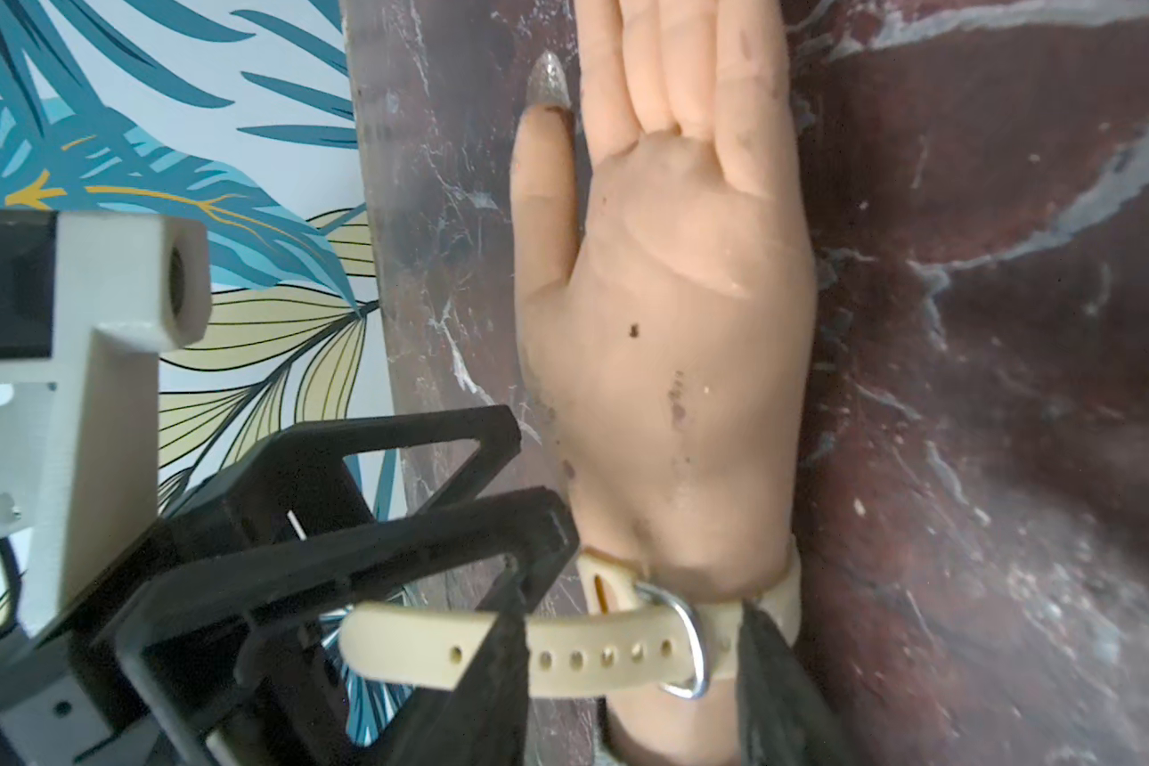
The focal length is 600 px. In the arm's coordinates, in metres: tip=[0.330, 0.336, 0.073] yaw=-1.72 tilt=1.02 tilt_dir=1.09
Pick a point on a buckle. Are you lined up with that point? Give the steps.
Buckle: pixel (680, 642)
Going straight down, the gripper lands at: (873, 523)
Gap right in the image: about -0.010 m
Gap up in the image: about -0.016 m
Image right, in the arm's axes = (cos(yaw), sin(yaw)) = (cos(-1.72), sin(-1.72)) = (-0.149, -0.989)
Image up, in the arm's axes = (-sin(yaw), cos(yaw)) = (0.989, -0.149)
Move = gap right * image right + gap up * image up = -0.010 * (-0.149, -0.989) + (-0.016) * (0.989, -0.149) = (-0.014, 0.012) m
New position = tip + move = (0.330, 0.336) + (-0.014, 0.012) = (0.316, 0.348) m
Length of the move = sqrt((-0.014)^2 + 0.012^2) = 0.018 m
Lined up (within 0.02 m)? 0.018 < 0.02, so yes
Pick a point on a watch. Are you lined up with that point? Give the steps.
Watch: pixel (583, 657)
Going straight down, the gripper lands at: (873, 523)
Gap right in the image: about -0.017 m
Gap up in the image: about -0.016 m
Image right, in the arm's axes = (cos(yaw), sin(yaw)) = (cos(-1.72), sin(-1.72)) = (-0.149, -0.989)
Image up, in the arm's axes = (-sin(yaw), cos(yaw)) = (0.989, -0.149)
Move = gap right * image right + gap up * image up = -0.017 * (-0.149, -0.989) + (-0.016) * (0.989, -0.149) = (-0.013, 0.019) m
New position = tip + move = (0.330, 0.336) + (-0.013, 0.019) = (0.317, 0.355) m
Length of the move = sqrt((-0.013)^2 + 0.019^2) = 0.023 m
Lined up (within 0.02 m)? 0.023 >= 0.02, so no
